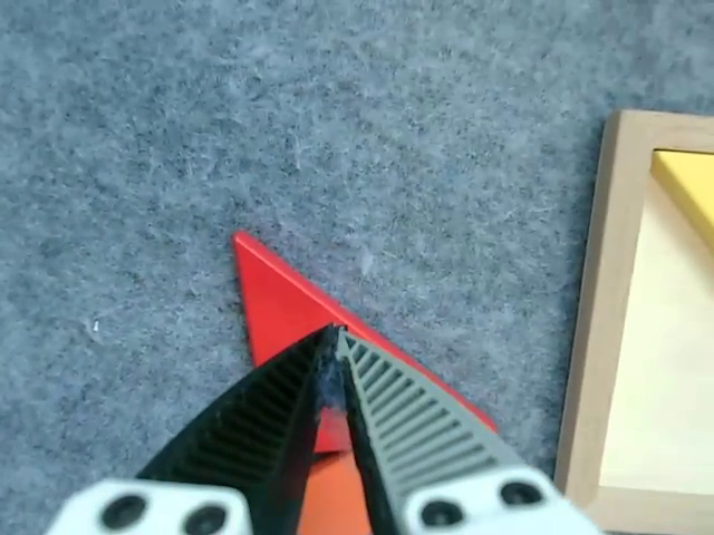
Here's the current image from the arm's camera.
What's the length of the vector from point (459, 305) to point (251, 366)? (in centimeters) 6 centimetres
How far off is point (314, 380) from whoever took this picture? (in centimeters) 11 centimetres
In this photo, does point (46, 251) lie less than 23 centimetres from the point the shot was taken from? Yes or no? Yes
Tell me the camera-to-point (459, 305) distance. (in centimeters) 15 centimetres
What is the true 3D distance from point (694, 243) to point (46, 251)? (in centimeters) 19 centimetres
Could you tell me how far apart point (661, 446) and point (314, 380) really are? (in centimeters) 11 centimetres
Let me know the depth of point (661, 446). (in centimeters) 15 centimetres
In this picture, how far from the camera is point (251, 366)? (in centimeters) 15 centimetres
